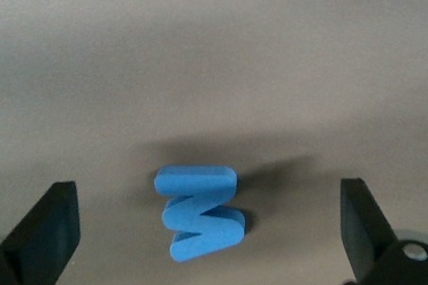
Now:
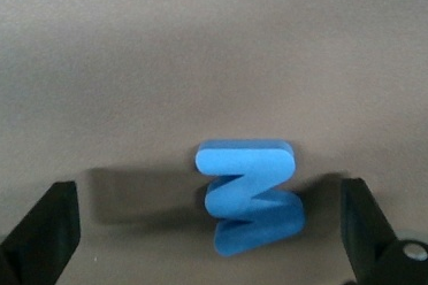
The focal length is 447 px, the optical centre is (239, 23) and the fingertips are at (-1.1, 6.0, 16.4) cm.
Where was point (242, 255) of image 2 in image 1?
[193, 260]
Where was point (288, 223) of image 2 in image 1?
[231, 235]
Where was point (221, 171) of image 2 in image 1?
[174, 193]
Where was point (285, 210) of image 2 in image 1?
[229, 225]
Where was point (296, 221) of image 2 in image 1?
[238, 233]
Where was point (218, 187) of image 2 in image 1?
[173, 205]
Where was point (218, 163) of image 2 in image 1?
[171, 186]
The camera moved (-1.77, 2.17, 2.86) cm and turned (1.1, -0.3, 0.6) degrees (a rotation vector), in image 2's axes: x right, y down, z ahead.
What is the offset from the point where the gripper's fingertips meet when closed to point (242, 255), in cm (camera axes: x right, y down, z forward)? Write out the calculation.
Match in image 1: (193, 260)
Lens distortion: small
Without the rotation = (193, 260) rotated by (-1.1, 0.3, -0.6) degrees = (197, 271)
Shift in x = 197 - 242 = -45 px
Pixels from centre = 197 - 239 = -42 px
Depth = (focal length × move right - pixels from centre × move ahead) / shift = (447 × (-1.77) - (-42) × 2.86) / (-45) = (-791.19 - (-120.12)) / (-45) = -671.07 / (-45) = 14.9 cm
Right of the camera = (x - centre x) × depth / focal length = (242 - 239) × 14.9 / 447 = 0.1 cm
Down from the camera = (y - centre y) × depth / focal length = (255 - 23) × 14.9 / 447 = 7.7 cm
Offset = (right, down, depth) - fingertips = (0.1, 7.7, 14.9) - (-1.1, 6.0, 16.4) = (1.2, 1.7, -1.5) cm
If I closed now, would that point be between the fingertips? maybe
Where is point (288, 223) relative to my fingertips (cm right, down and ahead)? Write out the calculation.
Match in image 1: (231, 235)
Lens distortion: small
Without the rotation = (231, 235) rotated by (-1.1, 0.3, -0.6) degrees = (236, 246)
Shift in x = 236 - 288 = -52 px
Pixels from centre = 236 - 239 = -3 px
Depth = (focal length × move right - pixels from centre × move ahead) / shift = (447 × (-1.77) - (-3) × 2.86) / (-52) = (-791.19 - (-8.58)) / (-52) = -782.61 / (-52) = 15.1 cm
Right of the camera = (x - centre x) × depth / focal length = (288 - 239) × 15.1 / 447 = 1.7 cm
Down from the camera = (y - centre y) × depth / focal length = (223 - 23) × 15.1 / 447 = 6.8 cm
Offset = (right, down, depth) - fingertips = (1.7, 6.8, 15.1) - (-1.1, 6.0, 16.4) = (2.8, 0.8, -1.3) cm
If I closed now, would that point be between the fingertips? maybe
